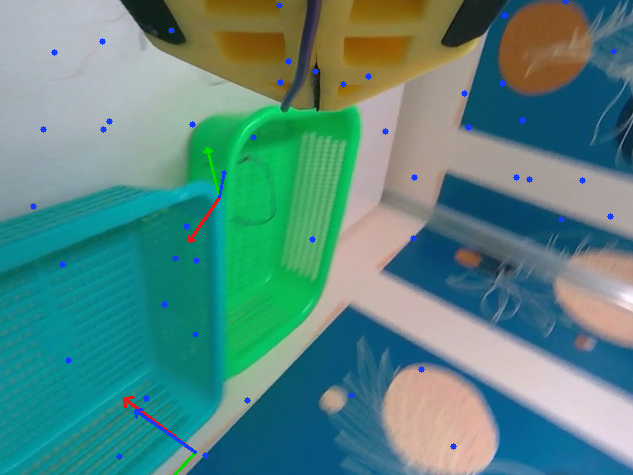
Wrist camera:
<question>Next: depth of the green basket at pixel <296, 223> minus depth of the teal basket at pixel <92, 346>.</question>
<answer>About 217 mm.</answer>
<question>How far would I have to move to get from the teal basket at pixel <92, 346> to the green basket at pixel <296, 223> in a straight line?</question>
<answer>About 340 mm.</answer>
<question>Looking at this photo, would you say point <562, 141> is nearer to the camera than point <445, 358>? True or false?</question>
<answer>False.</answer>
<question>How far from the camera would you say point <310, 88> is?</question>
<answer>About 78 mm.</answer>
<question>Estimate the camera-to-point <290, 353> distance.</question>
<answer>About 662 mm.</answer>
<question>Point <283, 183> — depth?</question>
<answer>About 630 mm.</answer>
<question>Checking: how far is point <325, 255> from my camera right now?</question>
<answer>About 669 mm.</answer>
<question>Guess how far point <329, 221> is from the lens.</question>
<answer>About 641 mm.</answer>
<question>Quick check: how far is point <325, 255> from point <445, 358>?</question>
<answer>About 272 mm.</answer>
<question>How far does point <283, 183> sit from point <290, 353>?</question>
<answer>About 277 mm.</answer>
